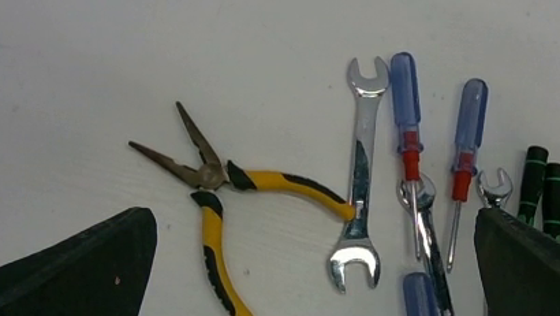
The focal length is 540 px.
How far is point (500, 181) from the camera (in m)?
0.427
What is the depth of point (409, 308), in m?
0.378
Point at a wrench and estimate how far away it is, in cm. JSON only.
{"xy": [355, 248], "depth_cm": 38.3}
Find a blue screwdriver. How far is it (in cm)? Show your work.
Pixel: (474, 95)
Opposite edges: (448, 271), (477, 78)
Size in the image = √((477 - 448)² + (271 - 78)²) = 195 px
True size ≈ 15.9 cm
Distance from the camera = focal length · true size / size in the image = 540 · 15.9 / 195 = 44.0 cm
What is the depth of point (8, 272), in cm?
9.6
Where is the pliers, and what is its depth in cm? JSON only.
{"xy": [216, 173], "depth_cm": 36.5}
